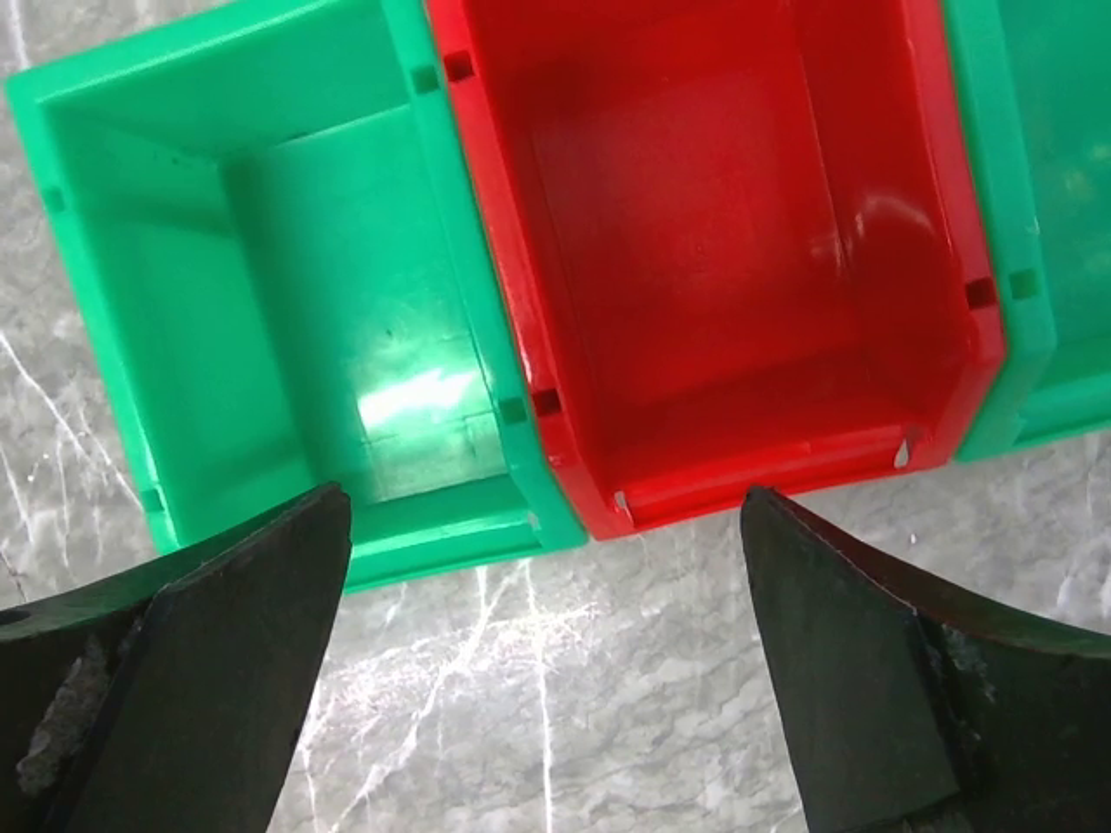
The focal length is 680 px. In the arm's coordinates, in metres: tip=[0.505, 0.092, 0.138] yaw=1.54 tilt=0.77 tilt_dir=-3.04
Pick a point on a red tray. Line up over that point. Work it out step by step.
Red tray: at (726, 195)
Where the gripper would land: (571, 464)
Error right in the image ~ 0.045 m
Error up in the image ~ 0.084 m
Image right, in the arm's axes = (cos(yaw), sin(yaw)) = (cos(1.54), sin(1.54)) = (0.031, 1.000)
Image up, in the arm's axes = (-sin(yaw), cos(yaw)) = (-1.000, 0.031)
Move = error right * image right + error up * image up = 0.045 * (0.031, 1.000) + 0.084 * (-1.000, 0.031) = (-0.083, 0.048) m
New position = tip + move = (0.505, 0.092) + (-0.083, 0.048) = (0.422, 0.140) m
Length of the move = sqrt((-0.083)**2 + 0.048**2) = 0.096 m
Lined up to begin with (within 0.02 m)? 0.096 >= 0.02, so no
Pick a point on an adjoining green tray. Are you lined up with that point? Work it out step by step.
Adjoining green tray: at (249, 165)
Where the gripper would land: (571, 464)
Error right in the image ~ -0.135 m
Error up in the image ~ 0.101 m
Image right, in the arm's axes = (cos(yaw), sin(yaw)) = (cos(1.54), sin(1.54)) = (0.031, 1.000)
Image up, in the arm's axes = (-sin(yaw), cos(yaw)) = (-1.000, 0.031)
Move = error right * image right + error up * image up = -0.135 * (0.031, 1.000) + 0.101 * (-1.000, 0.031) = (-0.105, -0.132) m
New position = tip + move = (0.505, 0.092) + (-0.105, -0.132) = (0.400, -0.040) m
Length of the move = sqrt((-0.105)**2 + (-0.132)**2) = 0.169 m
Lined up (within 0.02 m)? 0.169 >= 0.02, so no
